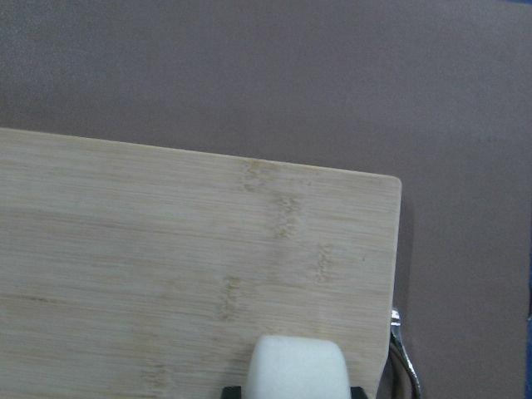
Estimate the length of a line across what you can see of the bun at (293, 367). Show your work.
True size ≈ 3.6 cm
Endpoints: (249, 367), (347, 367)
Apparent size = 347 - 249 = 98 px
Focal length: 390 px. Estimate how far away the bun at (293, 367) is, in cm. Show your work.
Depth = focal length * true size / apparent size = 390 * 3.6 / 98 = 14.3 cm
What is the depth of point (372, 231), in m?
0.17
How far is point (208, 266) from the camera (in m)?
0.17
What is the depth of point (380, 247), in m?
0.17
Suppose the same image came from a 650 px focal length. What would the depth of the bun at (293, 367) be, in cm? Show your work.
Depth = focal length * true size / apparent size = 650 * 3.6 / 98 = 23.9 cm
